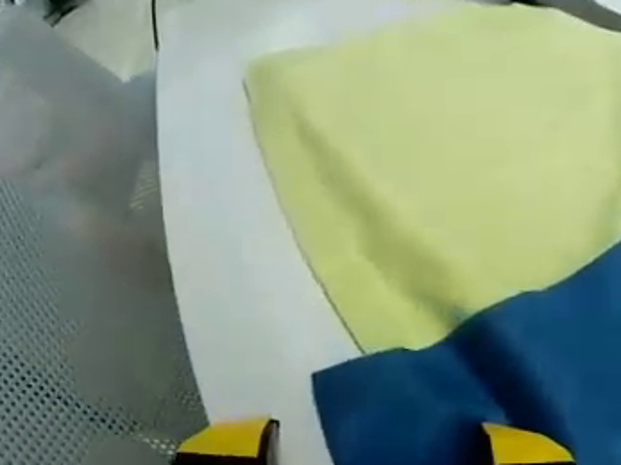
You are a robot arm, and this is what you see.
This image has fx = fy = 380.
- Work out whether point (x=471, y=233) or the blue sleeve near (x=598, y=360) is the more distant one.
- Point (x=471, y=233)
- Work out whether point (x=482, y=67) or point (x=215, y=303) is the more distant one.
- Point (x=482, y=67)
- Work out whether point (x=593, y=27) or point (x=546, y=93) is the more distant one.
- Point (x=593, y=27)
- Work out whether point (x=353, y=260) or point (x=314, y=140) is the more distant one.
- Point (x=314, y=140)
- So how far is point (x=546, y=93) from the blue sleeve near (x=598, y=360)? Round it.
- 18 centimeters
